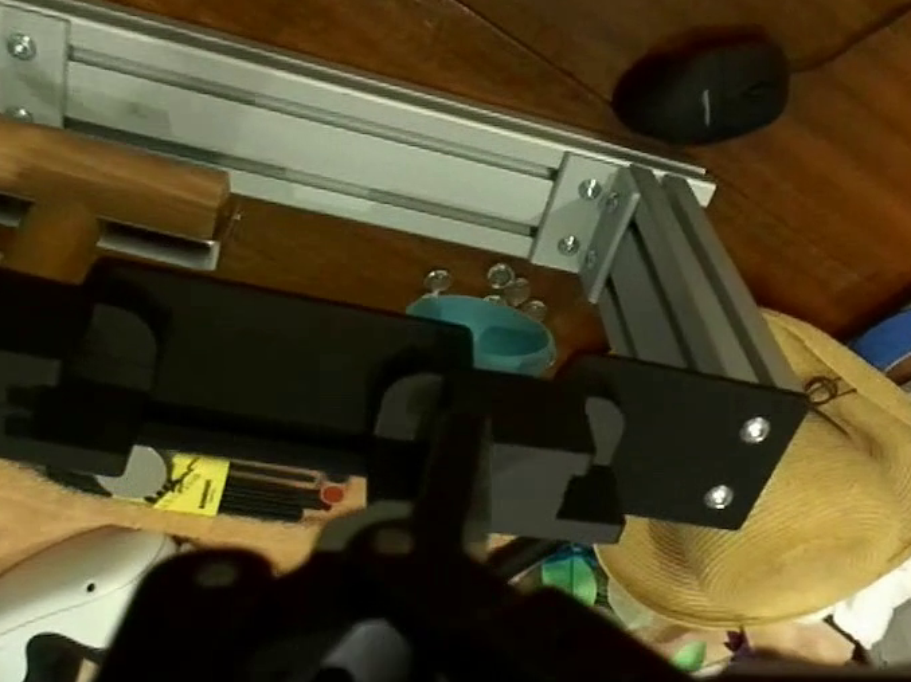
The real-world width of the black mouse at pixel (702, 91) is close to 6 centimeters.
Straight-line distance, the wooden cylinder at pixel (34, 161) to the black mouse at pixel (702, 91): 36 centimeters.
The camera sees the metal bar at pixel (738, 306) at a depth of 49 centimeters.
